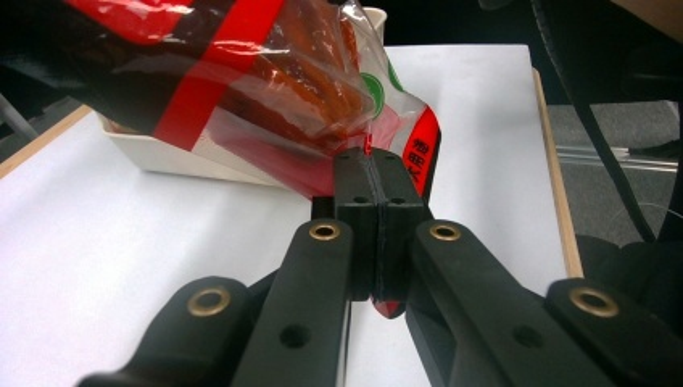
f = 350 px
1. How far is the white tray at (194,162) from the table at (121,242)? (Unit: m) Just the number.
0.083
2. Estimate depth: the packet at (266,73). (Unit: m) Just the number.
0.093
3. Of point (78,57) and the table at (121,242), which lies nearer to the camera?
point (78,57)
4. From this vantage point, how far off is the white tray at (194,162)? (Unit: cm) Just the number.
28.2
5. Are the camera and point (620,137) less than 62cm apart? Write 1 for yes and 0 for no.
0
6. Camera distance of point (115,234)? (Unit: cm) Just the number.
27.5
